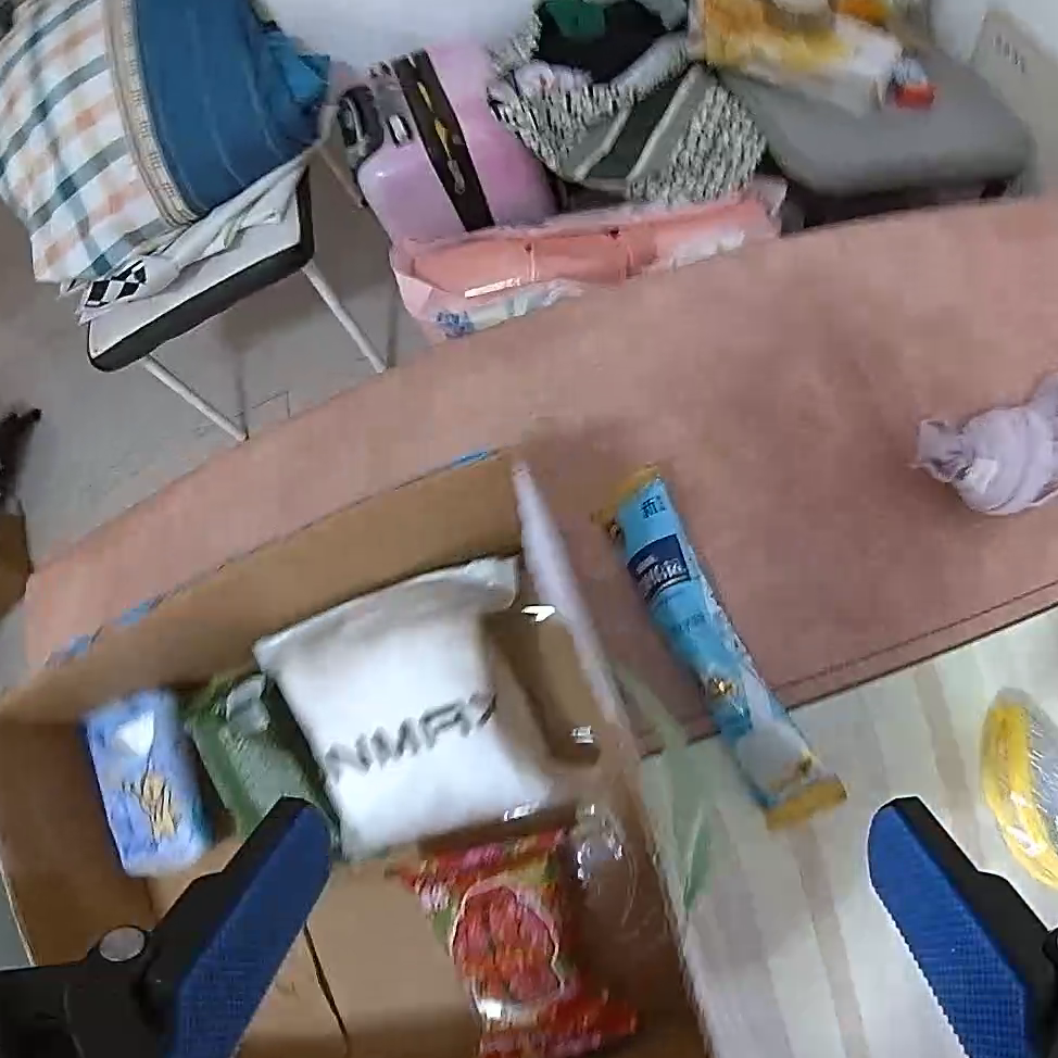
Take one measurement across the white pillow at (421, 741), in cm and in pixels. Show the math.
Physical size ~ 10.3 cm
Opposite edges: (381, 591), (445, 831)
Size in the image = sqrt((445 - 381)**2 + (831 - 591)**2) = 248 px
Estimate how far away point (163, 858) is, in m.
0.29
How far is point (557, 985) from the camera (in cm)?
24.9
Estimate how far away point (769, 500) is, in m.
0.31
